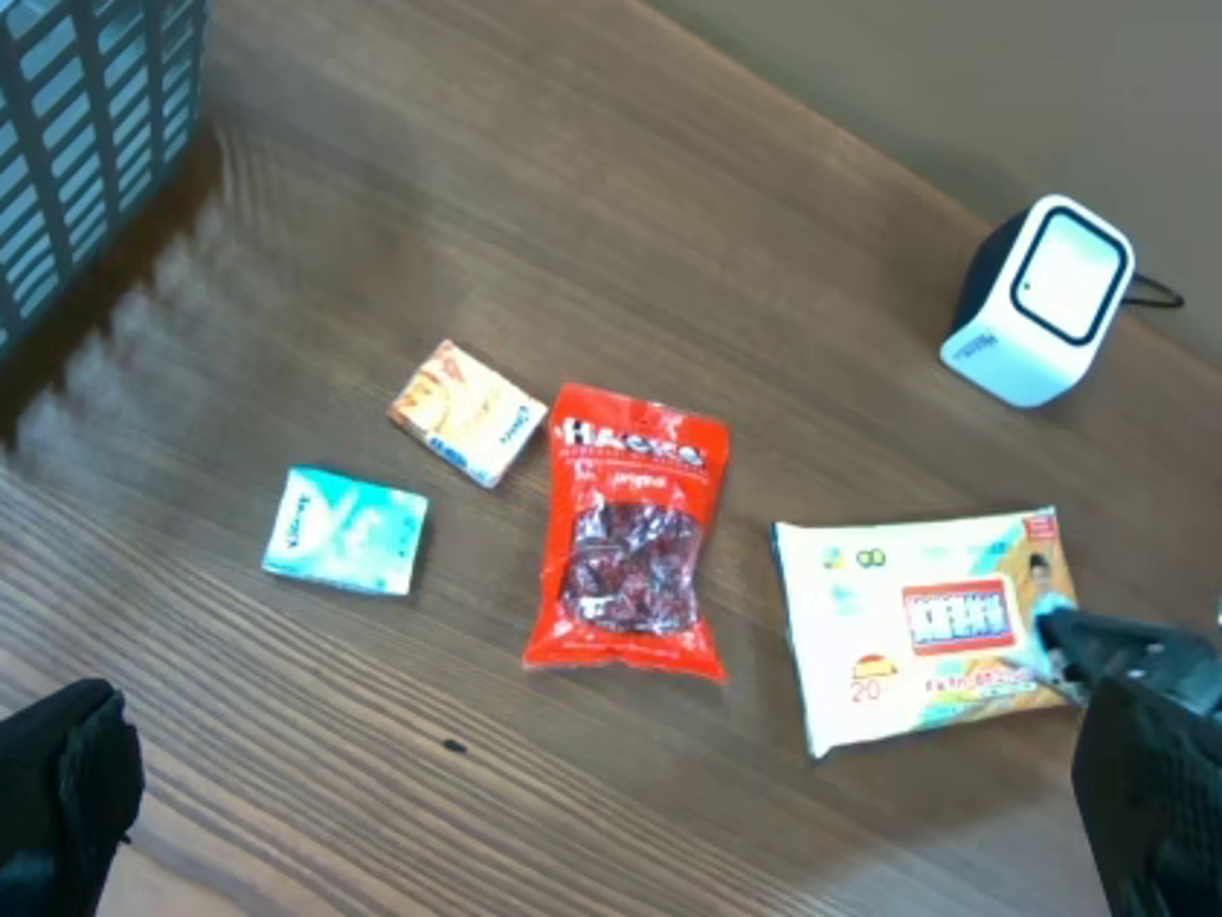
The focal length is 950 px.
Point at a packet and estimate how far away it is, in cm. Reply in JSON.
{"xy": [637, 454], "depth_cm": 55.0}
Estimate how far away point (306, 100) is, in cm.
58.9
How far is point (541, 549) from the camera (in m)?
0.542
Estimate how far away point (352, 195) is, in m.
0.578
